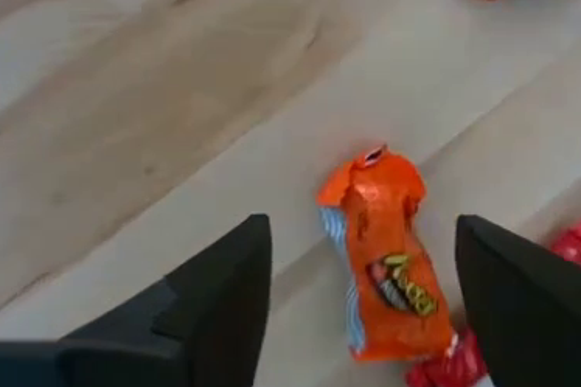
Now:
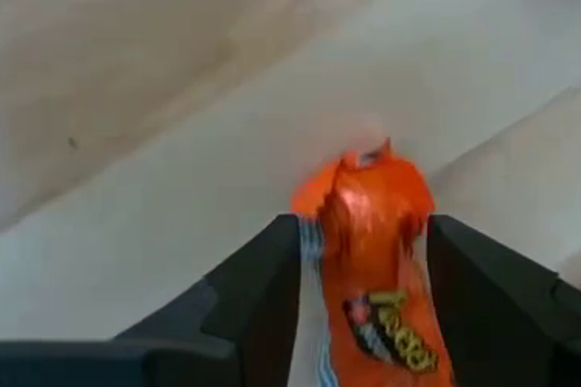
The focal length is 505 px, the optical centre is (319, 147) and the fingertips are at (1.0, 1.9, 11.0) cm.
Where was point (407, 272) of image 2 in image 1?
[409, 240]
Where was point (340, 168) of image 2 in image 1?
[353, 168]
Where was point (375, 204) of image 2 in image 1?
[382, 191]
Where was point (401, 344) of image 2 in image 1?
[410, 294]
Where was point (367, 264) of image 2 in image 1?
[381, 237]
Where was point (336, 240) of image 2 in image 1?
[356, 221]
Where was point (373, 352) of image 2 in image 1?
[391, 302]
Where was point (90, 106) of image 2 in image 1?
[161, 141]
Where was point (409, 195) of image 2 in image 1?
[406, 182]
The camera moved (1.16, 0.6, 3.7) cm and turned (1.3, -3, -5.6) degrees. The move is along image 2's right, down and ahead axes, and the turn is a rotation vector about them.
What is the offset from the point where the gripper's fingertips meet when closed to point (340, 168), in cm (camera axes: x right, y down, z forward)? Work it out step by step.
Match in image 1: (353, 168)
Lens distortion: small
Corrected for the turn = (353, 168) rotated by (-1.3, 3, 5.6) degrees = (377, 184)
Parallax in x = 377 - 340 = 37 px
Pixels from centre = 377 - 319 = 58 px
Depth = (focal length × move right - pixels from centre × move ahead) / parallax = (505 × 1.16 - 58 × 3.7) / 37 = (585.8 - 214.6) / 37 = 371.2 / 37 = 10.0 cm
Right of the camera = (x - centre x) × depth / focal length = (340 - 319) × 10.0 / 505 = 0.4 cm
Down from the camera = (y - centre y) × depth / focal length = (168 - 147) × 10.0 / 505 = 0.4 cm
From the fingertips = (right, down, depth) - fingertips = (0.4, 0.4, 10.0) - (1.0, 1.9, 11.0) = (-0.6, -1.5, -1.0) cm
Between the fingers? maybe
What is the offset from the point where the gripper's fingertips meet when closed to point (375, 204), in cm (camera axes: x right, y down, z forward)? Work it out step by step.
Match in image 1: (382, 191)
Lens distortion: small
Corrected for the turn = (382, 191) rotated by (-1.3, 3, 5.6) degrees = (404, 210)
Parallax in x = 404 - 375 = 29 px
Pixels from centre = 404 - 319 = 85 px
Depth = (focal length × move right - pixels from centre × move ahead) / parallax = (505 × 1.16 - 85 × 3.7) / 29 = (585.8 - 314.5) / 29 = 271.3 / 29 = 9.4 cm
Right of the camera = (x - centre x) × depth / focal length = (375 - 319) × 9.4 / 505 = 1.0 cm
Down from the camera = (y - centre y) × depth / focal length = (204 - 147) × 9.4 / 505 = 1.1 cm
From the fingertips = (right, down, depth) - fingertips = (1.0, 1.1, 9.4) - (1.0, 1.9, 11.0) = (0.0, -0.8, -1.6) cm
Between the fingers? maybe
